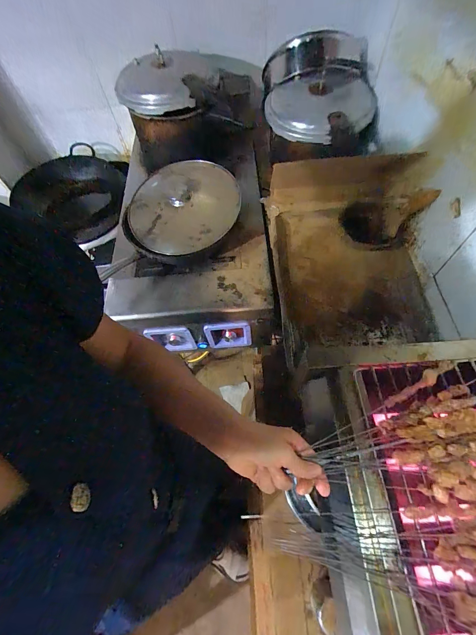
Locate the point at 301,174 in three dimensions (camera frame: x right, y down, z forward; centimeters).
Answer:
(15.1, -34.1, 69.8)

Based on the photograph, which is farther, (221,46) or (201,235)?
(221,46)

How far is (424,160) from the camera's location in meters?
0.660

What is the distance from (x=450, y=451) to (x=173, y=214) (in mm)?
732

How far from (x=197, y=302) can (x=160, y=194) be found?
0.968 feet

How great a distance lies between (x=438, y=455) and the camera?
36.1 cm

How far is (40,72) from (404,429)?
62.47 inches

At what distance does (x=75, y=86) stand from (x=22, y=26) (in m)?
0.204

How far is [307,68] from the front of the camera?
2.700 ft

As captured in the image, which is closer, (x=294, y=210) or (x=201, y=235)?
(x=201, y=235)

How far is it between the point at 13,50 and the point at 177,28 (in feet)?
1.993

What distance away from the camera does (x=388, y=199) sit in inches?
31.11

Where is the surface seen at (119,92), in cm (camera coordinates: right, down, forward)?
(-33.1, -62.5, 81.6)

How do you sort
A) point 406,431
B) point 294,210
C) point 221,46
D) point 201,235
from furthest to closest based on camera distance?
point 221,46 > point 294,210 > point 201,235 > point 406,431

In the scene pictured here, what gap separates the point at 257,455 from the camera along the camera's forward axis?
344 millimetres

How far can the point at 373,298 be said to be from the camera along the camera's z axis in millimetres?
740

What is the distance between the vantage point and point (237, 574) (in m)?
1.165

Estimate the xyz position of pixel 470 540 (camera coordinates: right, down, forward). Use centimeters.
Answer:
(25.8, 24.8, 32.6)

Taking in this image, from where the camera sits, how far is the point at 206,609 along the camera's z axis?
42.40 inches

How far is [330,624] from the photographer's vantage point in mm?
521

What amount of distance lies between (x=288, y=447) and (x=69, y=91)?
1.459 meters

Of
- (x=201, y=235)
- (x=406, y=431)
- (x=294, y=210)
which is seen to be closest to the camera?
(x=406, y=431)

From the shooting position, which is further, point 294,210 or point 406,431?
point 294,210
